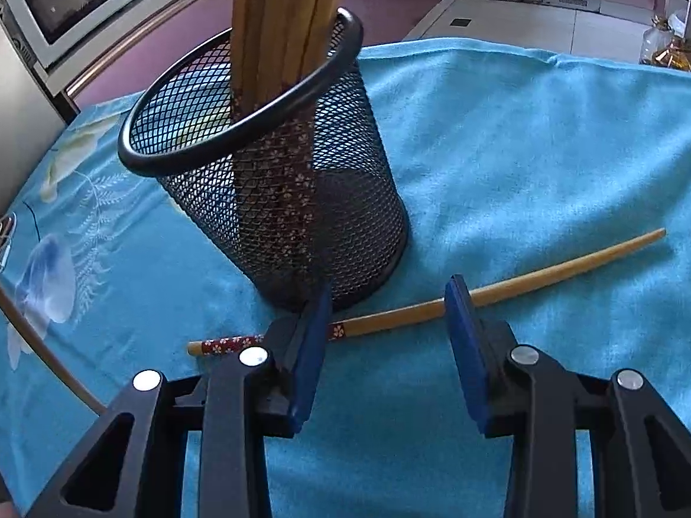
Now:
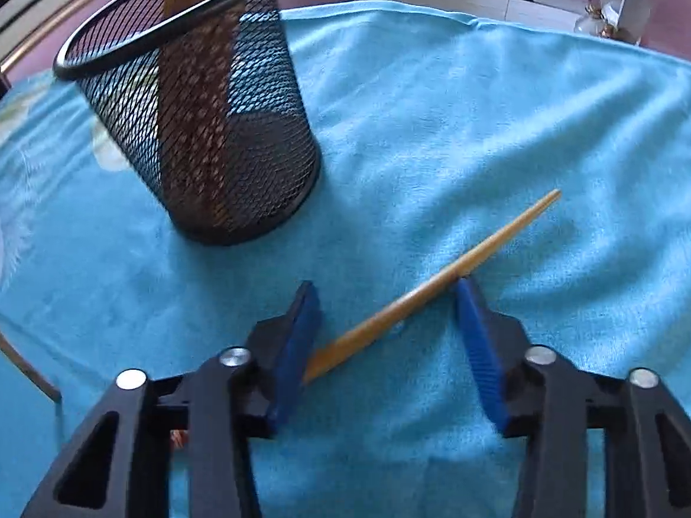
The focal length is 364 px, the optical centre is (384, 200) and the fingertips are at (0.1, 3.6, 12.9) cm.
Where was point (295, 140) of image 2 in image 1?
[381, 205]
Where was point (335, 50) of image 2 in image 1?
[414, 95]
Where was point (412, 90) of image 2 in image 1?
[496, 141]
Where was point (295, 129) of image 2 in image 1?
[381, 192]
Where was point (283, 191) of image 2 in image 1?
[373, 262]
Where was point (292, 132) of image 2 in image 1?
[378, 195]
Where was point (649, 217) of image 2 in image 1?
out of view
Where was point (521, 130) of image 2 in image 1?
[606, 187]
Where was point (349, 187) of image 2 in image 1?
[434, 252]
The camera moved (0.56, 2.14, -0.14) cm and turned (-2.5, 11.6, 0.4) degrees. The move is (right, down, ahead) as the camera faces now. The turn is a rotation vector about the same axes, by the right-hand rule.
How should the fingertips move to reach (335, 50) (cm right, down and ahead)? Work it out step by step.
Same point in image 1: (414, 95)
Lens distortion: too large to triangulate
Estimated depth ≈ 22.2 cm
Right of the camera ≈ -3.2 cm
Down from the camera ≈ -9.8 cm
From the fingertips = (right, down, depth) − fingertips = (-3.2, -9.8, 22.2) − (0.1, 3.6, 12.9) = (-3.3, -13.4, 9.3) cm
Would closing now pinch that exact spot? no
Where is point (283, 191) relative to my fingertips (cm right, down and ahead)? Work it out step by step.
Same point in image 1: (373, 262)
Lens distortion: small
Corrected for the turn = (373, 262) rotated by (2.5, -11.6, -0.4) degrees = (298, 247)
Parallax in y = 247 − 191 = 56 px
Pixels from centre = 247 − 200 = 47 px
Depth = (focal length × move down − pixels from centre × move ahead) ÷ parallax = (364 × 2.14 − 47 × (-0.14)) ÷ 56 = (778.96 − (-6.58)) ÷ 56 = 785.54 ÷ 56 = 14.0 cm
Right of the camera = (x − centre x) × depth ÷ focal length = (283 − 384) × 14.0 ÷ 364 = -3.9 cm
Down from the camera = (y − centre y) × depth ÷ focal length = (191 − 200) × 14.0 ÷ 364 = -0.3 cm
From the fingertips = (right, down, depth) − fingertips = (-3.9, -0.3, 14.0) − (0.1, 3.6, 12.9) = (-4.0, -3.9, 1.1) cm
Would closing now pinch that exact spot? no
